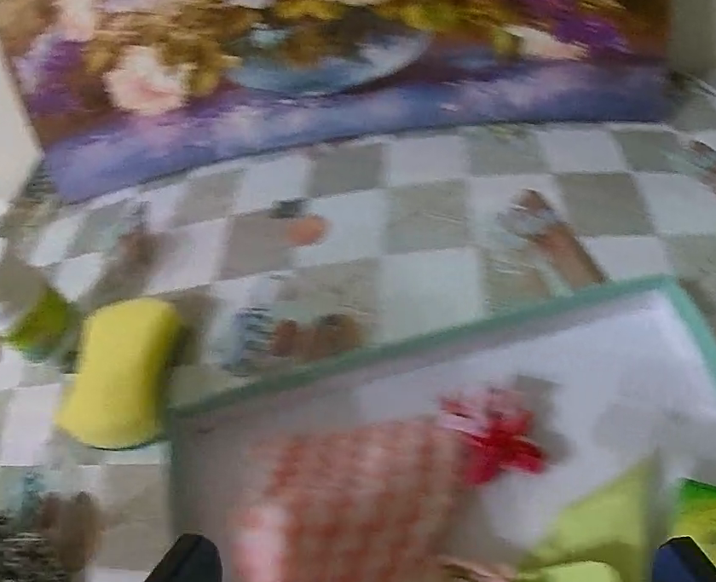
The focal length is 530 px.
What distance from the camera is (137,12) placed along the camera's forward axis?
0.379 meters

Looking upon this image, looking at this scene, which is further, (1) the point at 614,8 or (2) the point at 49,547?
(1) the point at 614,8

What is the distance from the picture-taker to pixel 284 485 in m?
0.219

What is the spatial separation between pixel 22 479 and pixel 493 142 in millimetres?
443

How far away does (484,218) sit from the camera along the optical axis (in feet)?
1.143

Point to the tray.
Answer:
[714, 356]

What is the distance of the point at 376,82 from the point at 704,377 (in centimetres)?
32.8

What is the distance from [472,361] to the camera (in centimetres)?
28.2

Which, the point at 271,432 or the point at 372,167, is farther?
the point at 372,167

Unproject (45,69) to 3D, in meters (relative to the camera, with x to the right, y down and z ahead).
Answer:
(-0.303, -0.225, 0.410)

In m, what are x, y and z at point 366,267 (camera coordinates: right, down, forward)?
(0.006, -0.015, 0.344)

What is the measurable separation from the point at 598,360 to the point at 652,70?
27.4cm

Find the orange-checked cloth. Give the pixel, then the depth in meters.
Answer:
(329, 552), 0.183 meters

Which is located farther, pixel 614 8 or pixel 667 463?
pixel 614 8

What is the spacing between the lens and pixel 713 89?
0.405 meters

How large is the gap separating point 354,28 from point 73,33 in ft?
0.841

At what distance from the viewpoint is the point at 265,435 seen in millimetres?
283

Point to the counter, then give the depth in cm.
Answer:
(422, 229), 35.4 cm

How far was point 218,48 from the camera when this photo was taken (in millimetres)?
401

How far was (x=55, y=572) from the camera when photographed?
25.4 cm
